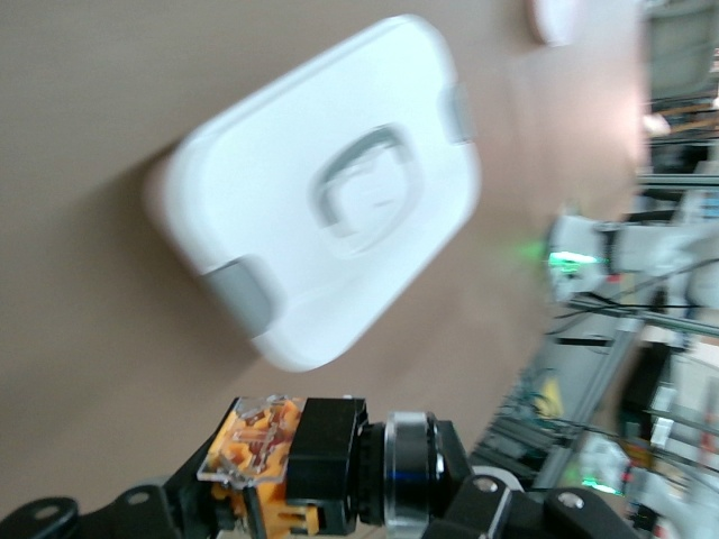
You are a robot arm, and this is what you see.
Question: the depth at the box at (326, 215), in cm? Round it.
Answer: Roughly 39 cm

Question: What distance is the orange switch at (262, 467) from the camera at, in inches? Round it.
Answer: Roughly 5 in

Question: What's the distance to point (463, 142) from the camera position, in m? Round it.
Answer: Roughly 0.53 m

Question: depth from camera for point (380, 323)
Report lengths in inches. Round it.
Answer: Roughly 27 in

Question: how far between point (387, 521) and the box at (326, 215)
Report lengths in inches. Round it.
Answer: Roughly 12 in

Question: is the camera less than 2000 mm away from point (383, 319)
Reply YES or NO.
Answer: YES

